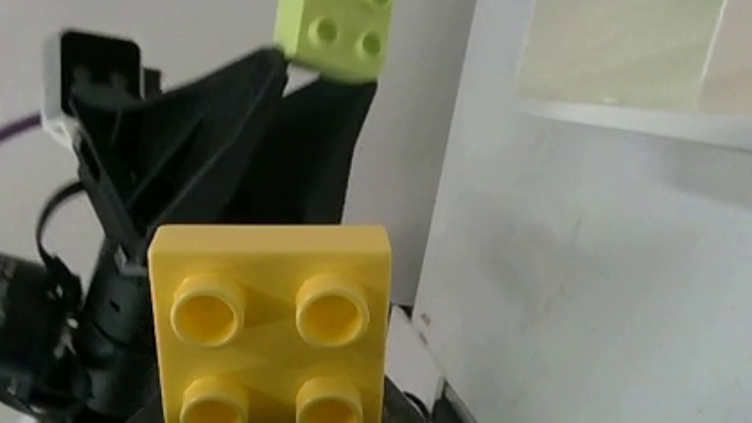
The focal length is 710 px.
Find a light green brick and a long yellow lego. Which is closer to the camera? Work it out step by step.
Light green brick: pixel (334, 8), depth ≈ 21.0 cm
Long yellow lego: pixel (271, 316), depth ≈ 9.7 cm
Compare the depths: 9.7 < 21.0
Closer to the camera: long yellow lego
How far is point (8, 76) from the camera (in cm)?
65.7
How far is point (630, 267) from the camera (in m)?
0.355
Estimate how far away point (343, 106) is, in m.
0.247
